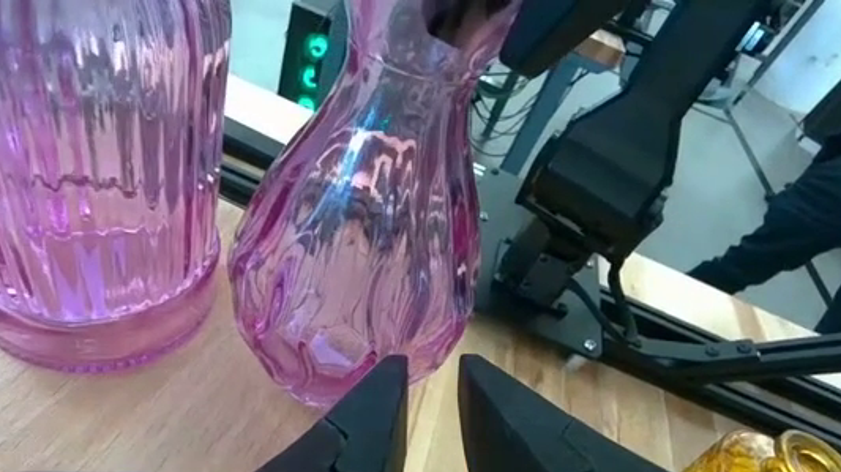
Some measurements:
To line the gripper up with the ribbed pink vase at (354,253), it needs to move 0.7 in left.
Seen from the hand camera, aiming at the ribbed pink vase at (354,253) calls for a shift up.
